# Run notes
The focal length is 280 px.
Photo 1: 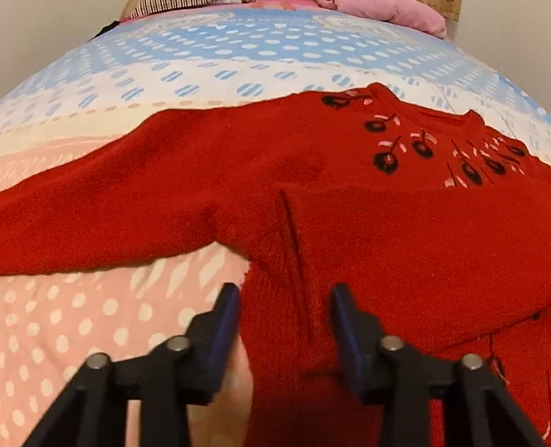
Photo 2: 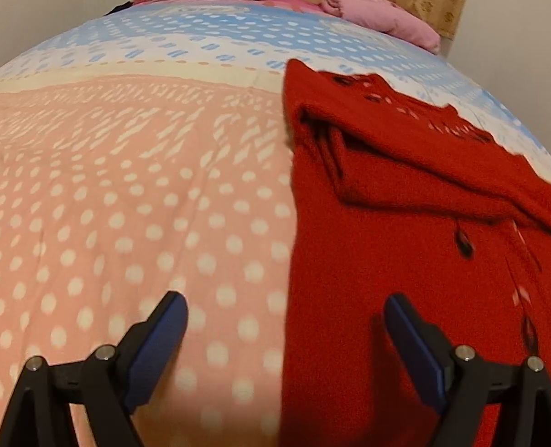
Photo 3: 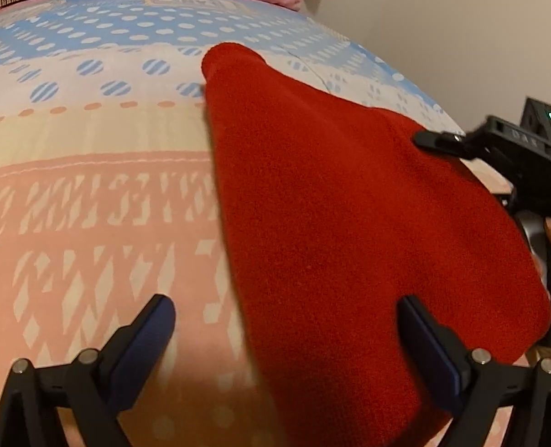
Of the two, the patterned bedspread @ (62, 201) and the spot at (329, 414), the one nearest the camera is the spot at (329, 414).
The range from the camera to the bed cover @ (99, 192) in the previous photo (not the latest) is 15.2 centimeters.
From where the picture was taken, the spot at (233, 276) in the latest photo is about 12.0 centimeters away.
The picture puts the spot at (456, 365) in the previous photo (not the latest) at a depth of 6.3 centimeters.
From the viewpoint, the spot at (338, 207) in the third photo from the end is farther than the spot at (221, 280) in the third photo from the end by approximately 2.1 centimeters.
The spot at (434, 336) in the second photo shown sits 7.8 centimeters from the camera.
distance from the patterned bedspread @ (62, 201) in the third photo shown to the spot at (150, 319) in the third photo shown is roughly 8.5 centimeters
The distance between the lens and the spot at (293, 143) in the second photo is 21.0 centimeters.
